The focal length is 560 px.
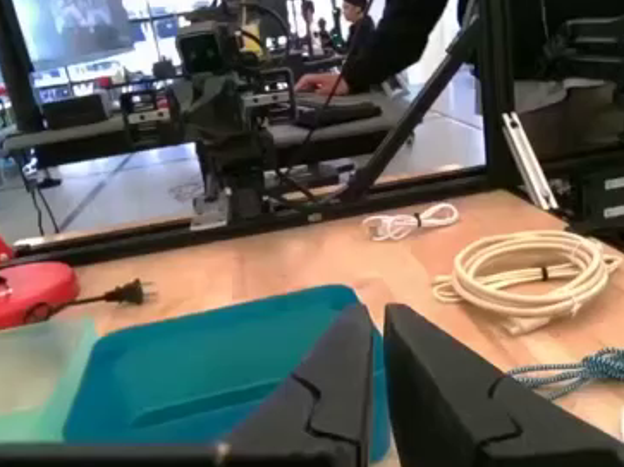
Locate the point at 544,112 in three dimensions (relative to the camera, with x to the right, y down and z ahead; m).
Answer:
(0.349, -0.182, 0.826)

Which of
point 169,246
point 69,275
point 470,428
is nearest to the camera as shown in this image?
point 470,428

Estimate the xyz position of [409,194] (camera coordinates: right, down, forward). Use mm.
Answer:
(139, -55, 789)

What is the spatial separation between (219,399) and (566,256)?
34.1 cm

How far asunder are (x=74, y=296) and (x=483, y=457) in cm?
65.3

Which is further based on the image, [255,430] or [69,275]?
[69,275]

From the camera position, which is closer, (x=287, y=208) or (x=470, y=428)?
(x=470, y=428)

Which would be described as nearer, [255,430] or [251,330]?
[255,430]

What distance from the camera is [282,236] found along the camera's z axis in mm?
732

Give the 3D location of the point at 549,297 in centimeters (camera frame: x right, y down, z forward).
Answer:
(19.0, 5.2, 44.4)

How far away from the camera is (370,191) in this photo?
0.811 meters

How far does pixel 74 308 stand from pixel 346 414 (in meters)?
0.601

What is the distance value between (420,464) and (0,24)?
107.0cm

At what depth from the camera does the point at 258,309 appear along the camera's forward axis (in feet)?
1.318

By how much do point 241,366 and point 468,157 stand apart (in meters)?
0.601

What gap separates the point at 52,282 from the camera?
0.624 meters

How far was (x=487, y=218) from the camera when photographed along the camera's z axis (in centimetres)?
68.9

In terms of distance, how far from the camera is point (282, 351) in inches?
16.29

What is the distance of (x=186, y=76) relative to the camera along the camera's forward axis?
0.577m

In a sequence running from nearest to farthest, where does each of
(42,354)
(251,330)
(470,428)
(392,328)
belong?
1. (470,428)
2. (392,328)
3. (251,330)
4. (42,354)

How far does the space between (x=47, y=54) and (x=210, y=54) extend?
573mm

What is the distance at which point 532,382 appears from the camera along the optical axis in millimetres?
371

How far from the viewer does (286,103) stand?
58.4 centimetres
